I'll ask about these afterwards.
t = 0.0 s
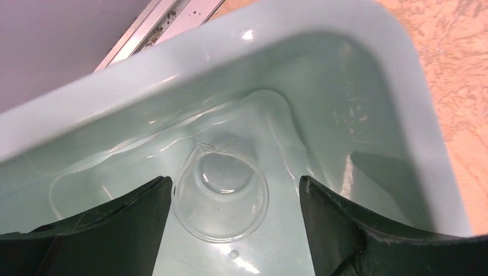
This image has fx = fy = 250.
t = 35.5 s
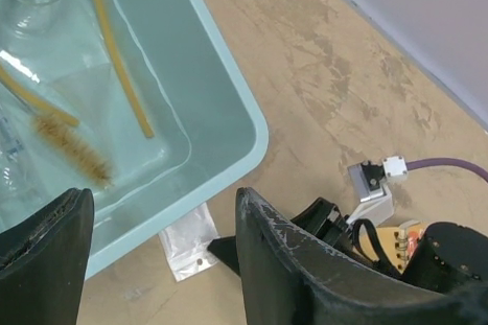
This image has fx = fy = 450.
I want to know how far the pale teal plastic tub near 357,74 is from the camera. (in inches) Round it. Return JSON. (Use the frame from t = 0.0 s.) {"value_in": 3}
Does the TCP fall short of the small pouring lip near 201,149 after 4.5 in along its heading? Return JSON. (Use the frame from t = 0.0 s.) {"value": false}
